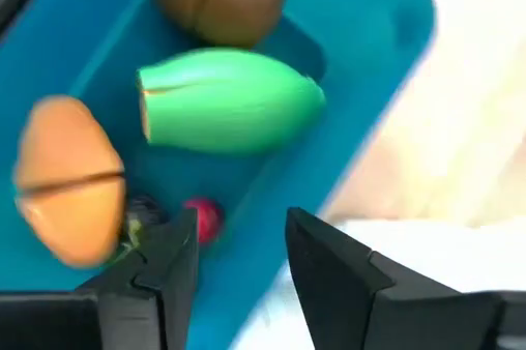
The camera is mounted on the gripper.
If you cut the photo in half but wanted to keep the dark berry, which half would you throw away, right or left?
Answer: right
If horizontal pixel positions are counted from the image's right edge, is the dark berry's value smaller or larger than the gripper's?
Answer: larger
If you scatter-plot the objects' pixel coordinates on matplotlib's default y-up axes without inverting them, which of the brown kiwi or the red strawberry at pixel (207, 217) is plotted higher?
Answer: the red strawberry
